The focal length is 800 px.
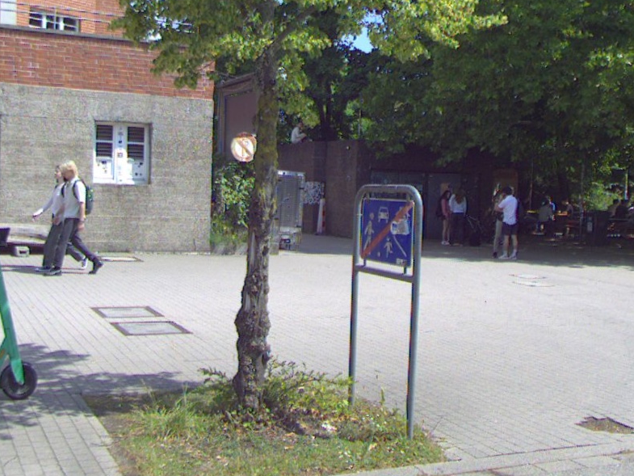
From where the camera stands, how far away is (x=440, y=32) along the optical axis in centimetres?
540

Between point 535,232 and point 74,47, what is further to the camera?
point 535,232

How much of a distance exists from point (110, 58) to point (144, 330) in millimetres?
9066

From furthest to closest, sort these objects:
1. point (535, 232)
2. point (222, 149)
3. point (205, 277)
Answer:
point (535, 232), point (222, 149), point (205, 277)

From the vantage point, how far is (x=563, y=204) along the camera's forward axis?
3031 cm

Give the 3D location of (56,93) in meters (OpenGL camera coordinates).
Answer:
(-5.05, 2.67, -14.98)

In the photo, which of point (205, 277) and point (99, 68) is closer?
point (205, 277)

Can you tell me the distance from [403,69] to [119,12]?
25773 mm

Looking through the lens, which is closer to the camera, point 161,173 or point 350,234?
point 350,234

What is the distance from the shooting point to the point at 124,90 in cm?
1561

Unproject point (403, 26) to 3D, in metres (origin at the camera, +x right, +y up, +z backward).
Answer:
(0.58, 1.40, -5.49)

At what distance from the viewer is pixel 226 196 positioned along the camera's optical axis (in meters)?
17.0

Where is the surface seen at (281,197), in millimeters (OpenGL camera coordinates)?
(-904, 942, -19410)

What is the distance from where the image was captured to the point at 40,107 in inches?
584

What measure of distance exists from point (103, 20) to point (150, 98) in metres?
9.94

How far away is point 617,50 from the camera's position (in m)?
17.3

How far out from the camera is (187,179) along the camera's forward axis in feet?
53.7

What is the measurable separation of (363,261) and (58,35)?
11496 mm

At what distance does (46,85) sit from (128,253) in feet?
11.7

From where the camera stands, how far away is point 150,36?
230 inches

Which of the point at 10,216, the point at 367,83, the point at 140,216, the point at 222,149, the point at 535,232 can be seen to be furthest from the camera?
the point at 535,232

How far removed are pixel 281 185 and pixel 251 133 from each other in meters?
14.2

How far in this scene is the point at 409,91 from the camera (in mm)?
25860
